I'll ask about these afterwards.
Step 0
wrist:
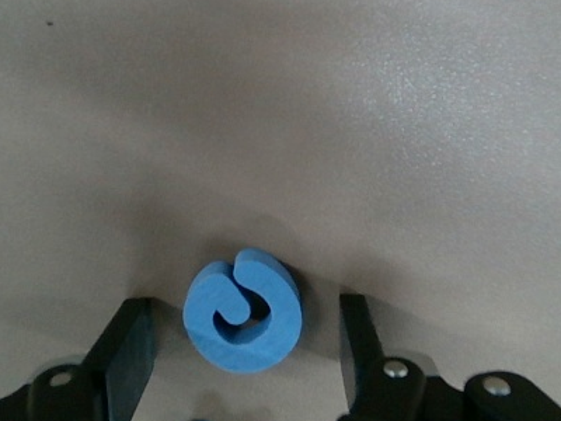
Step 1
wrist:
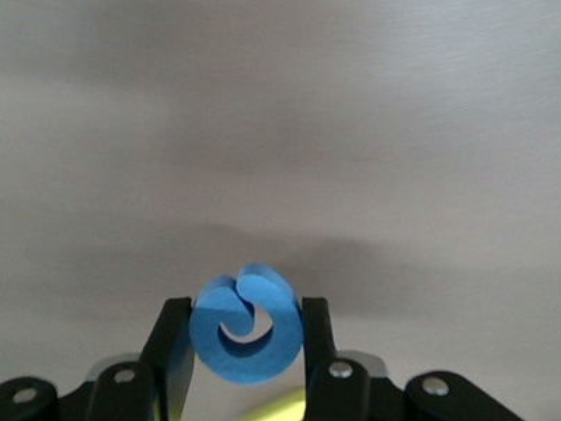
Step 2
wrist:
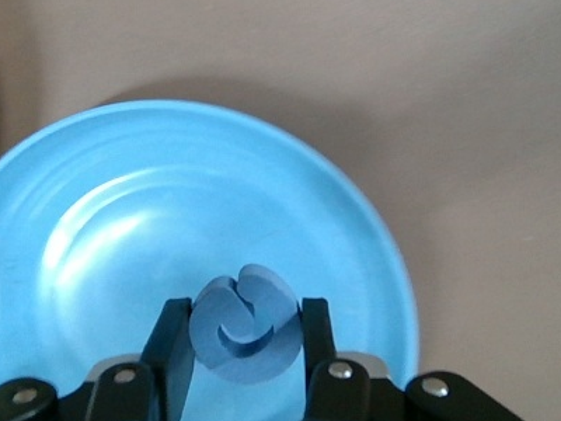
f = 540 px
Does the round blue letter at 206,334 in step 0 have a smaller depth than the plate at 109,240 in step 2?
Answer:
Yes.
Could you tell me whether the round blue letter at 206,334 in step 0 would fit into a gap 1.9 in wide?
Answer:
Yes.
